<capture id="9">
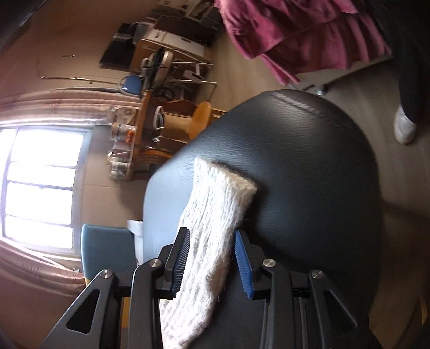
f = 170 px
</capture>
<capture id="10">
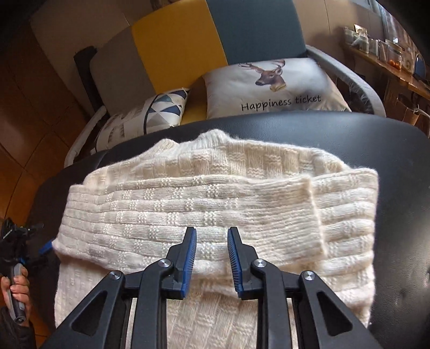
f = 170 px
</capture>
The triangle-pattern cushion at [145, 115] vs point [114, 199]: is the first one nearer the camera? No.
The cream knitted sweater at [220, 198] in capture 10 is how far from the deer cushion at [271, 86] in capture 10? The cream knitted sweater at [220, 198] in capture 10 lies at a distance from the deer cushion at [271, 86] in capture 10 of about 47.0 centimeters.
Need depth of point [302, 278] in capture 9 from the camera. By my estimate, point [302, 278] in capture 9 is 6.7 centimeters from the camera.
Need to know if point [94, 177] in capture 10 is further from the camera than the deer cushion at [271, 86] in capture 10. No.
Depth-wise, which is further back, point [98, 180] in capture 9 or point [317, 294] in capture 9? Comparing point [98, 180] in capture 9 with point [317, 294] in capture 9, the object at greater depth is point [98, 180] in capture 9.
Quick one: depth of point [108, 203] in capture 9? The estimated depth of point [108, 203] in capture 9 from the camera is 105.1 centimeters.
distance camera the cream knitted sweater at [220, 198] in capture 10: The camera sees the cream knitted sweater at [220, 198] in capture 10 at a depth of 16.3 centimeters.
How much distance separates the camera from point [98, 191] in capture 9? By my estimate, point [98, 191] in capture 9 is 101.8 centimeters from the camera.
